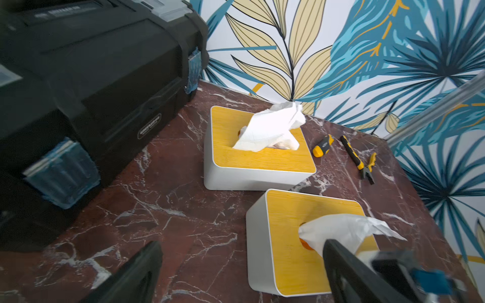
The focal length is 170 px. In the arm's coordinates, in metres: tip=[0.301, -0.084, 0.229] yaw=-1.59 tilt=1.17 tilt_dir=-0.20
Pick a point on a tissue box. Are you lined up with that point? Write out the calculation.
Tissue box: at (285, 267)
Where the gripper would land if lowered vertically: (183, 275)
Error right in the picture ≈ 0.116 m
Error up in the picture ≈ 0.005 m
Picture right, in the arm's axes = (cos(yaw), sin(yaw)) = (cos(-1.59), sin(-1.59)) = (-0.019, -1.000)
Picture up, in the arm's axes = (-sin(yaw), cos(yaw)) = (1.000, -0.019)
Move = error right · picture right + error up · picture up = 0.116 · (-0.019, -1.000) + 0.005 · (1.000, -0.019) = (0.003, -0.116) m
Target = tip + move = (0.301, -0.084) + (0.003, -0.116) = (0.304, -0.200) m
Length of the move = √(0.003² + (-0.116)²) = 0.116 m
Lined up (within 0.02 m)? 0.116 ≥ 0.02, so no
